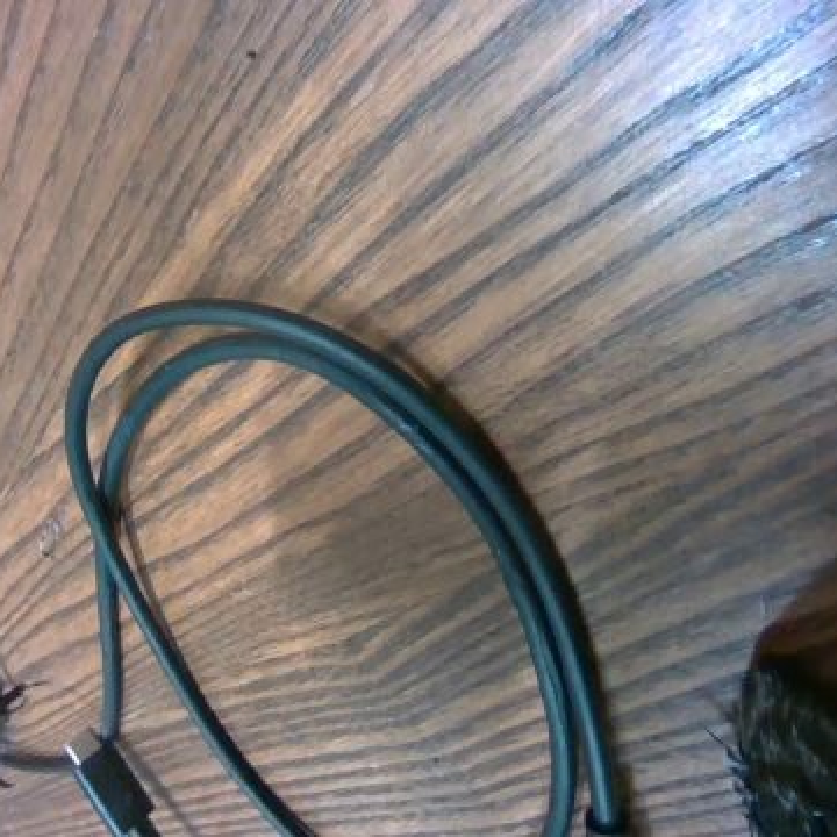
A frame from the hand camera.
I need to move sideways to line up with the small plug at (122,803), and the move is 7.4 centimeters left.
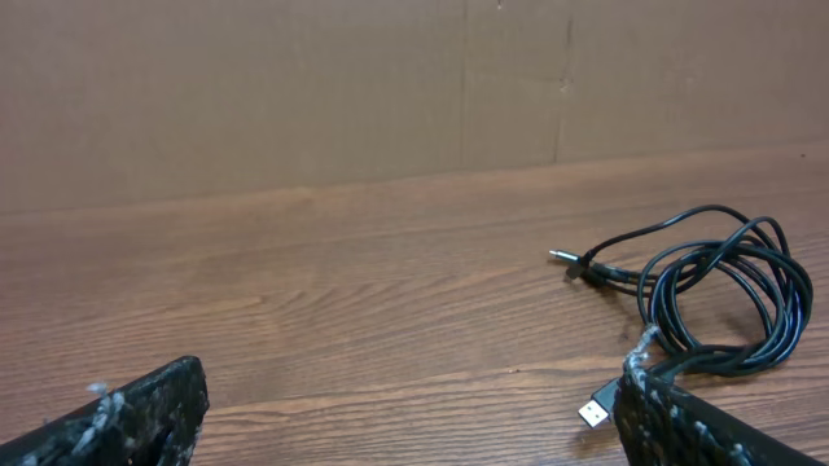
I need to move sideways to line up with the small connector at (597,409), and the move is 10.6 centimeters right.
